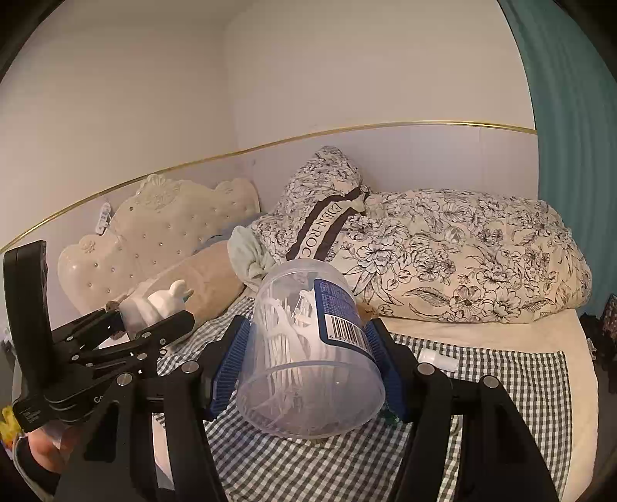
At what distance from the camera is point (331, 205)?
808 mm

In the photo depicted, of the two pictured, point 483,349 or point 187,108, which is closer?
point 483,349

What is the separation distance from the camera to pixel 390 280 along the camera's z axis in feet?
2.07

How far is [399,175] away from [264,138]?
104.6cm

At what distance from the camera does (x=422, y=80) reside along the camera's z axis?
86.5cm

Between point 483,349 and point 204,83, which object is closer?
point 483,349

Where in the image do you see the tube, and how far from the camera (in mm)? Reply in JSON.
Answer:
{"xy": [438, 357], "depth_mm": 444}

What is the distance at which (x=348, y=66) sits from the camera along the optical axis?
104.3 centimetres

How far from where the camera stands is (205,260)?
93.9 cm

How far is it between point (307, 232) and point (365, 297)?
0.911 feet

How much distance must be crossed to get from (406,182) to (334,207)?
640 millimetres

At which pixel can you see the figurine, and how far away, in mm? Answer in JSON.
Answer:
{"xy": [154, 305], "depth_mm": 160}

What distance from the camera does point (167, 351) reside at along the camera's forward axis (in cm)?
63.4

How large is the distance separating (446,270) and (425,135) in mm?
828

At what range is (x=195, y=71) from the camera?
130.7cm

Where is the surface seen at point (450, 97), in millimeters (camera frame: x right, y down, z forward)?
(713, -810, 828)

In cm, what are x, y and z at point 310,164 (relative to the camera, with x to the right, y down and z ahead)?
(1.0, -44.9, 106.7)

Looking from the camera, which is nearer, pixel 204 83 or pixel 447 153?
pixel 447 153

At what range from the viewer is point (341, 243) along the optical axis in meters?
0.71
